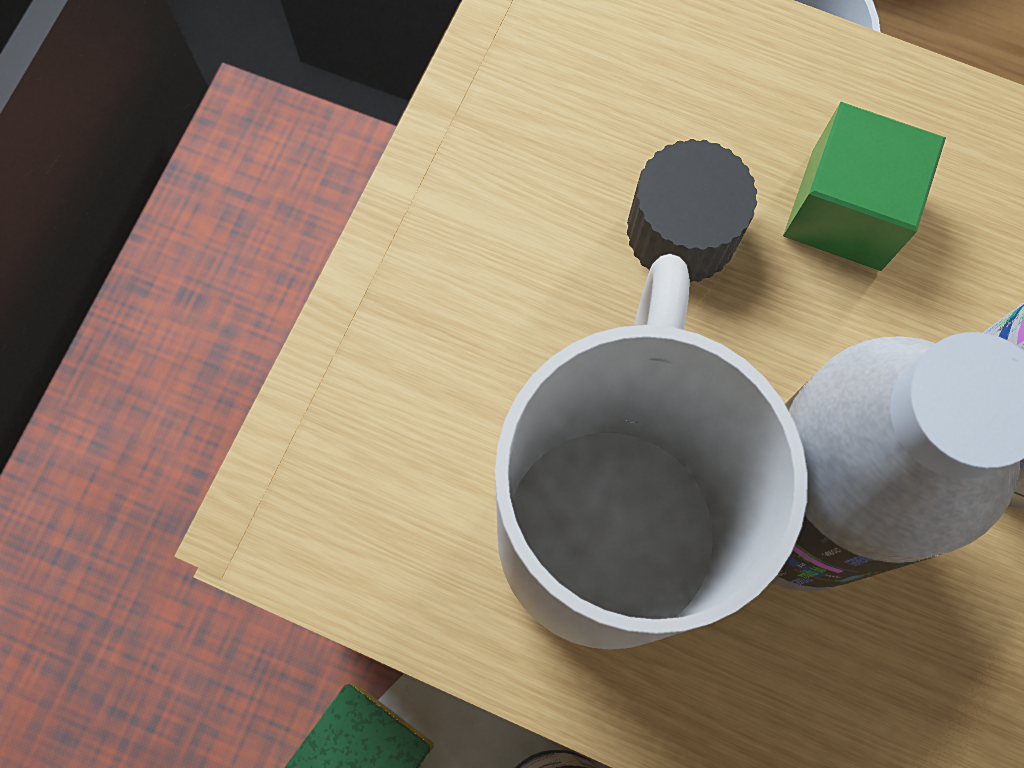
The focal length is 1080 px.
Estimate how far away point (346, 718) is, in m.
0.65
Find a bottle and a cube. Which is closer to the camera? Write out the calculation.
Bottle: at (904, 454), depth ≈ 24.5 cm
Cube: at (864, 187), depth ≈ 36.0 cm
Depths: 24.5 < 36.0
Answer: bottle
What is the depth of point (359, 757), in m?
0.65
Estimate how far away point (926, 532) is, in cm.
25.8
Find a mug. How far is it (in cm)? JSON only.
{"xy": [646, 480], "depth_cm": 36.6}
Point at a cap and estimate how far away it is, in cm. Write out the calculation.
Pixel: (692, 207)
Endpoints: (635, 192), (747, 226)
Apparent size = √((747 − 635)² + (226 − 192)²) = 117 px
True size ≈ 3.9 cm
Distance = focal length × true size / apparent size = 1080 × 3.9 / 117 = 36.0 cm
